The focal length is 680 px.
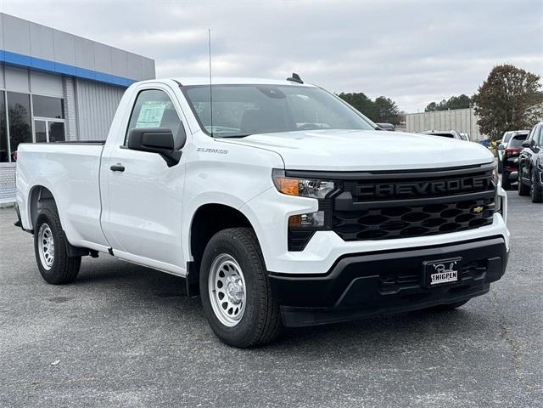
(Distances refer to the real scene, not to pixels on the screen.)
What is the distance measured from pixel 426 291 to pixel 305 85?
2.79 metres

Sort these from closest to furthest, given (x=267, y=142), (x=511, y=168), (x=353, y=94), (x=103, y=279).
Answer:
(x=267, y=142)
(x=103, y=279)
(x=511, y=168)
(x=353, y=94)

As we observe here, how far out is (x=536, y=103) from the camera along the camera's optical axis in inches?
2491

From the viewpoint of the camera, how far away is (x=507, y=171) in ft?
62.0

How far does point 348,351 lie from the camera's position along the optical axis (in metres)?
4.63

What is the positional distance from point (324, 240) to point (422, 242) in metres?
0.68

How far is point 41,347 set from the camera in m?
4.96

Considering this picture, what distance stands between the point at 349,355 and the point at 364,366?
0.77 ft

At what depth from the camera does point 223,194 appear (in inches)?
183

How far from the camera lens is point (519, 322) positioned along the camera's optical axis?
5238 millimetres

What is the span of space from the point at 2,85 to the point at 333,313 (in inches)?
743

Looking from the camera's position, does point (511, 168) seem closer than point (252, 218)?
No

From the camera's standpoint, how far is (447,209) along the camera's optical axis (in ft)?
14.8

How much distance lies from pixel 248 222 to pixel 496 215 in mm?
1804

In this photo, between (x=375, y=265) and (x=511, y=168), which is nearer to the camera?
(x=375, y=265)

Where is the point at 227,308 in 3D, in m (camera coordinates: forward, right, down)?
(4.84, -0.31, 0.75)

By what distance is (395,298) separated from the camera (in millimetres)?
4328

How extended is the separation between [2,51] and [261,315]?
1813 centimetres

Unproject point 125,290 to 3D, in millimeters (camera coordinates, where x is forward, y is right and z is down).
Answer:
(6926, -1501, 883)

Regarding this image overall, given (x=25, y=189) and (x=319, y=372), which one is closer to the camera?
(x=319, y=372)

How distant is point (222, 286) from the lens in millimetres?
4887

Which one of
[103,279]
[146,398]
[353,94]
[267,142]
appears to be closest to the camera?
[146,398]

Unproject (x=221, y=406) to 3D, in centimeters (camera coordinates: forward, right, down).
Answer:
(373, -27, 112)
